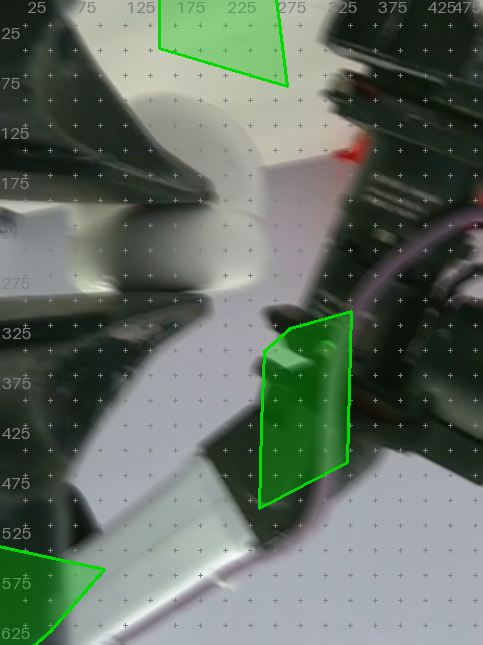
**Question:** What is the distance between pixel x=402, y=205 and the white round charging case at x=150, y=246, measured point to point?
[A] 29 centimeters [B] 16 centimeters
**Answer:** [B]

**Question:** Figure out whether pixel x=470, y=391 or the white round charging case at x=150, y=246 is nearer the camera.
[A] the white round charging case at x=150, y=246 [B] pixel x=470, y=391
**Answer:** [A]

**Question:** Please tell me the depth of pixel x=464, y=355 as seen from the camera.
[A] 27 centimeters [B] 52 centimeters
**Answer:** [A]

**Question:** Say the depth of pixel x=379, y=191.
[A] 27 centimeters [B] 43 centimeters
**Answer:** [A]

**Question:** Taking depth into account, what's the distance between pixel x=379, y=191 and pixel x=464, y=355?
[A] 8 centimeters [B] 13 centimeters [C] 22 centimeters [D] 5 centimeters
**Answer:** [A]

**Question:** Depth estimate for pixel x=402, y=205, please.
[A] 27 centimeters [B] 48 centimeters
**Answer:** [A]

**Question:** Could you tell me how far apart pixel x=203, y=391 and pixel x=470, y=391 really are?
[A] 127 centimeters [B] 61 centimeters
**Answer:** [B]

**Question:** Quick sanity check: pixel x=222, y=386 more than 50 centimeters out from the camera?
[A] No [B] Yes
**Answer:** [B]

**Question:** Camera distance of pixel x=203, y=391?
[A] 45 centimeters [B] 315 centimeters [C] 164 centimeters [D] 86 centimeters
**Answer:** [D]

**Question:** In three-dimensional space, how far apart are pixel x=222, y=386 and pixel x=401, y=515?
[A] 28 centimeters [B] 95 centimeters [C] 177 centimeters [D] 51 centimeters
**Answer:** [A]

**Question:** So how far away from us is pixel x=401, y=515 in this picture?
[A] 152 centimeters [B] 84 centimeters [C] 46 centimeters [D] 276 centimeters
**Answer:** [B]

